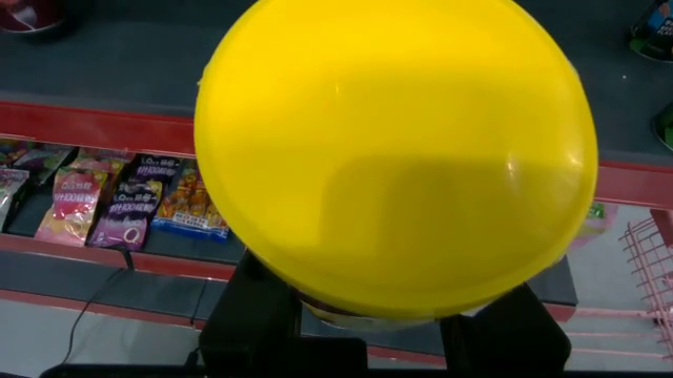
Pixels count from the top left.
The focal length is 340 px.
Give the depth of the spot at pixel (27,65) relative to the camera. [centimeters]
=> About 37.6 cm.
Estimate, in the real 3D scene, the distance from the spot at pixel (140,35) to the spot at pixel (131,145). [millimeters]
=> About 152 mm, straight-line.
